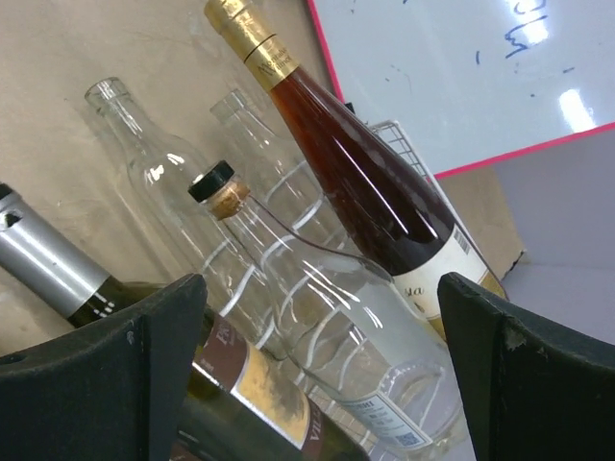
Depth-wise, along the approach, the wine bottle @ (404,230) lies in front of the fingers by 10.7 cm.
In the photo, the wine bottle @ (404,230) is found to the right of the gripper.
